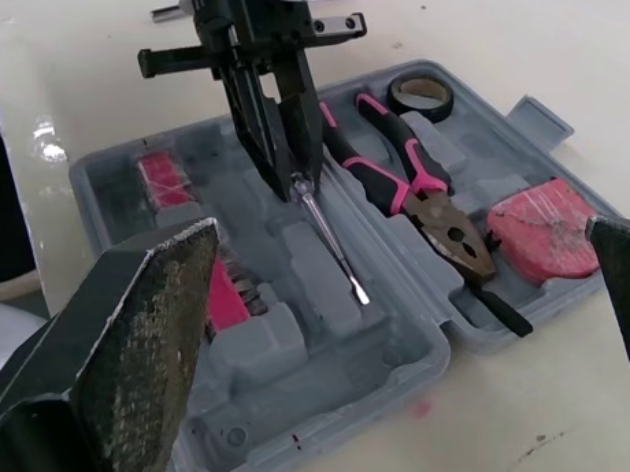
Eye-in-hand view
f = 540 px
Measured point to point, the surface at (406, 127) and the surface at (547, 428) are seven inches apart.
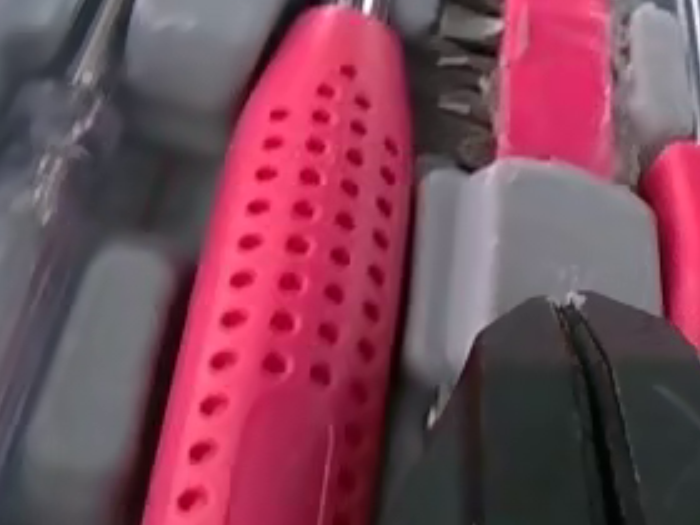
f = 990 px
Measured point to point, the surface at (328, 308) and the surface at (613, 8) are three inches apart.
